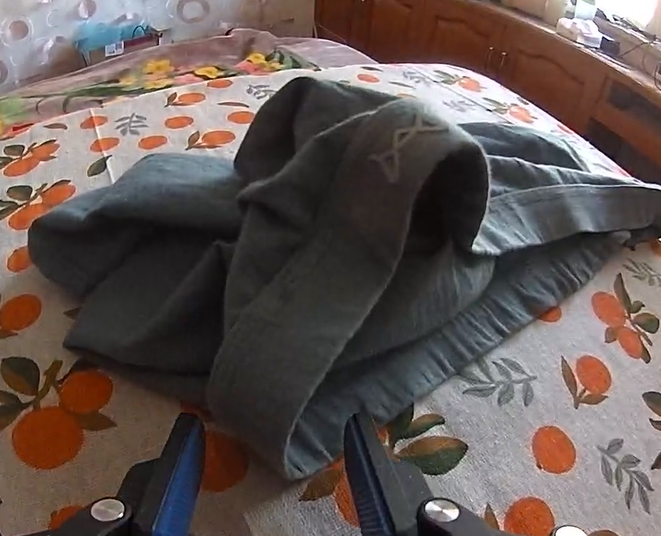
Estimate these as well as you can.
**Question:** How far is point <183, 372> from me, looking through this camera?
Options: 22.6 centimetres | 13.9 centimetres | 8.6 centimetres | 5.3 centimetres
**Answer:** 13.9 centimetres

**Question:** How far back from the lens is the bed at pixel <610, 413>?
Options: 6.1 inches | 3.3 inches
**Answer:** 6.1 inches

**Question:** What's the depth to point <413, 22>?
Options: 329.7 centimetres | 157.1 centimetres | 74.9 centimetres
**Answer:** 157.1 centimetres

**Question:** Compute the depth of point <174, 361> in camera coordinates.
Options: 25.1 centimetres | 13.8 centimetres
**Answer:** 13.8 centimetres

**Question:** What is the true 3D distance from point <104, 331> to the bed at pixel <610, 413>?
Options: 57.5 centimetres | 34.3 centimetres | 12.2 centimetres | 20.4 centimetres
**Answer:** 20.4 centimetres

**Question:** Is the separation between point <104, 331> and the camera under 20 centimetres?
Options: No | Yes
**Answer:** Yes

